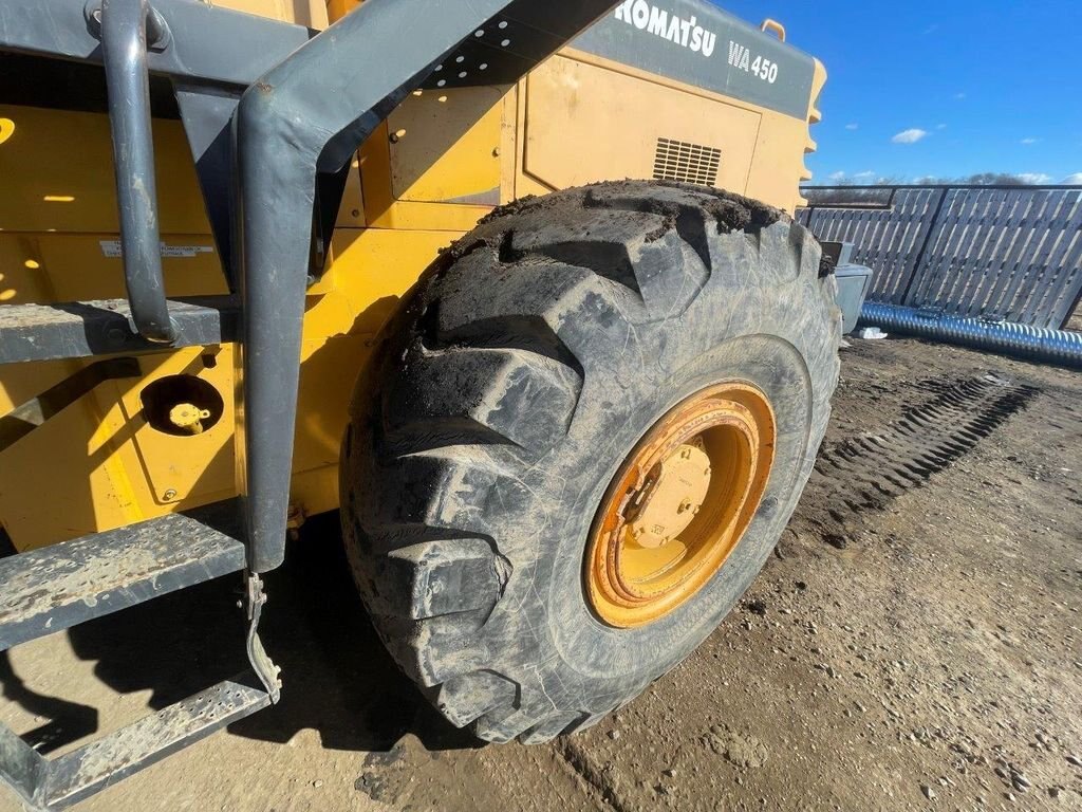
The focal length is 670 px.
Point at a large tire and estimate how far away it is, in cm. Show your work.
Position in the image: (561, 427)
Edges: (414, 679), (722, 194)
Apparent size = √((722 − 414)² + (679 − 194)²) = 575 px
True size ≈ 147.4 cm
Depth = focal length × true size ÷ apparent size = 670 × 147.4 ÷ 575 = 171.8 cm
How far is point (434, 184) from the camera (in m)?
2.131
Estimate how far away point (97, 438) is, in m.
1.925
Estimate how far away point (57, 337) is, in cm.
127.0
